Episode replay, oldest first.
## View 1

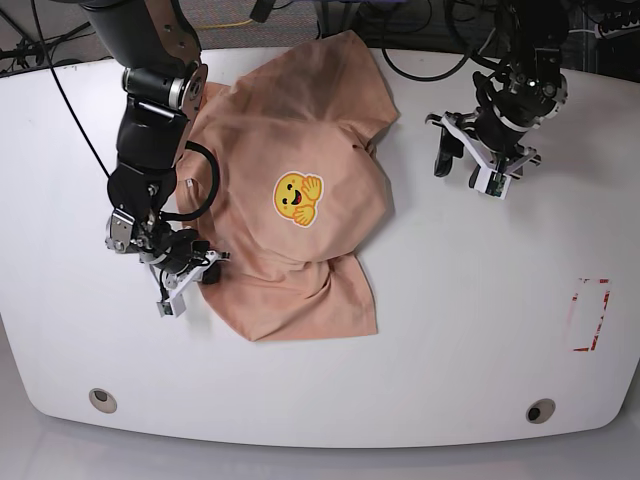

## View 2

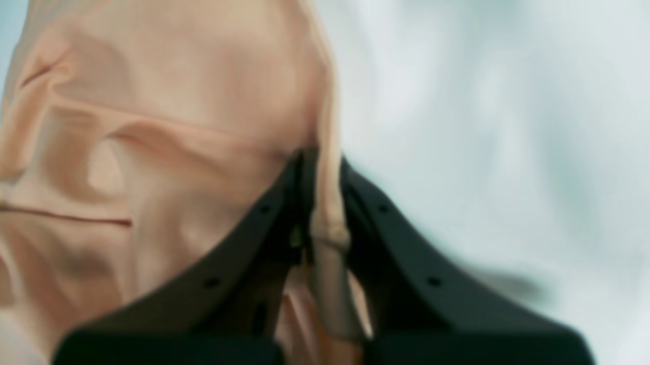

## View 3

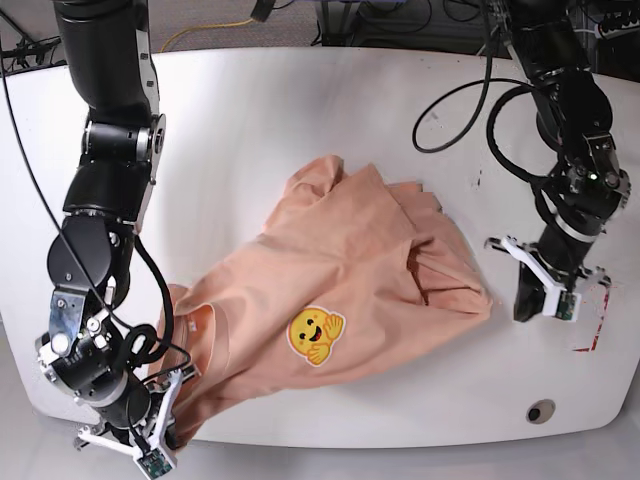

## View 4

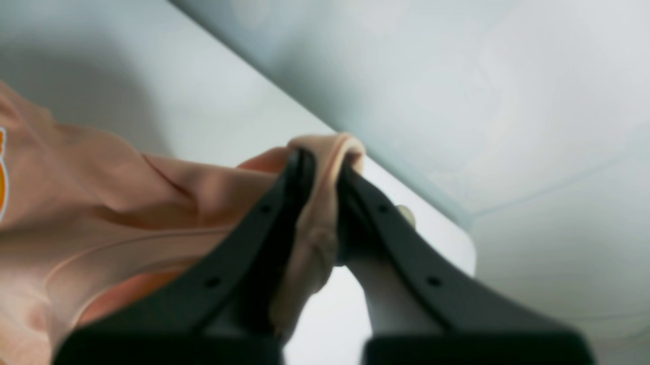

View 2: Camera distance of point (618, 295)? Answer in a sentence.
The distance from the camera to point (618, 295) comes out to 0.09 meters.
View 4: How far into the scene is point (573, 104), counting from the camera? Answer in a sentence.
Relative to the camera, point (573, 104) sits at a depth of 0.44 meters.
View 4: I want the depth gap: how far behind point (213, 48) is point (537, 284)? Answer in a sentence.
Relative to the camera, point (537, 284) is deeper than point (213, 48) by 0.37 meters.
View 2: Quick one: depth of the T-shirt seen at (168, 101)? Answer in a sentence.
Relative to the camera, the T-shirt seen at (168, 101) sits at a depth of 0.13 meters.
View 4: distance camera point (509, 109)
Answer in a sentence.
Point (509, 109) sits 0.48 meters from the camera.
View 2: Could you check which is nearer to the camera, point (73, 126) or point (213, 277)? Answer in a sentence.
Between point (73, 126) and point (213, 277), the lens is nearest to point (213, 277).
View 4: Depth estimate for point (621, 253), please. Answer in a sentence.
Point (621, 253) sits 0.63 meters from the camera.
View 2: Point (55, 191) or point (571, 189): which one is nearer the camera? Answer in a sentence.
Of point (55, 191) and point (571, 189), the shallower in depth is point (571, 189).
